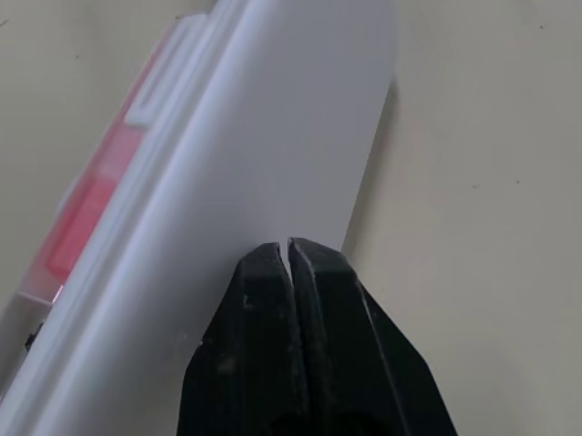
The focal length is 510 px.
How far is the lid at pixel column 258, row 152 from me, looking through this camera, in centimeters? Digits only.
9.4
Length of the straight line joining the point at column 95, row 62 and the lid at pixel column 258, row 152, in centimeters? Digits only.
14.0
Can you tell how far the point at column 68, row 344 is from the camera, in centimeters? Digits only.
6.8
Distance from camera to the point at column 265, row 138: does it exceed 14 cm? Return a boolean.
False
